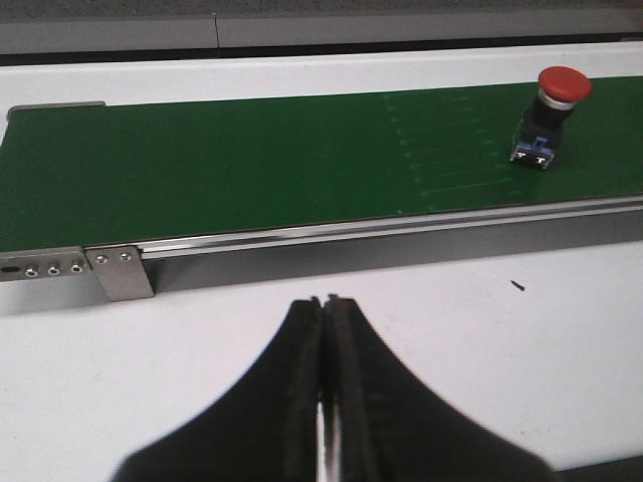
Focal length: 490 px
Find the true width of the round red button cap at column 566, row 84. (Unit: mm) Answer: roughly 36 mm
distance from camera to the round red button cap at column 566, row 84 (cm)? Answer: roughly 37 cm
